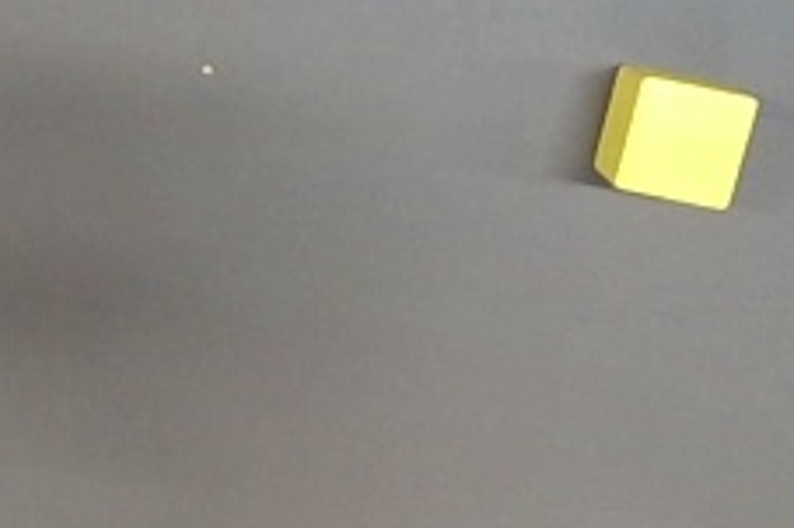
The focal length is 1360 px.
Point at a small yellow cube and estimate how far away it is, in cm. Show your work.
Position in the image: (673, 141)
Edges: (607, 123), (744, 155)
Apparent size = sqrt((744 - 607)^2 + (155 - 123)^2) = 141 px
Physical size ≈ 5.7 cm
Distance from the camera = focal length * physical size / apparent size = 1360 * 5.7 / 141 = 55.0 cm
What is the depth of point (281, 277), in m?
0.642
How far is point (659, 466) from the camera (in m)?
0.650
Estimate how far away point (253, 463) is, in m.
0.665
